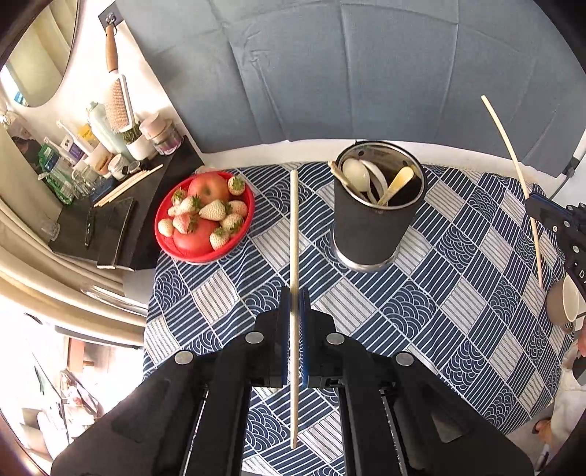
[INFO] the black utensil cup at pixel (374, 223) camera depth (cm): 22
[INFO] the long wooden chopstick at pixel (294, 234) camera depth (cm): 13
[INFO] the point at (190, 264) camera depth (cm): 39
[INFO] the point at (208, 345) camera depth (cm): 32
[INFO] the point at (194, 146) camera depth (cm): 52
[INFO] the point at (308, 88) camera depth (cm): 36
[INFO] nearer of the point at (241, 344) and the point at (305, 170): point at (241, 344)
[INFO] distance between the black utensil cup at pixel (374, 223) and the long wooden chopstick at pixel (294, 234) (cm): 12
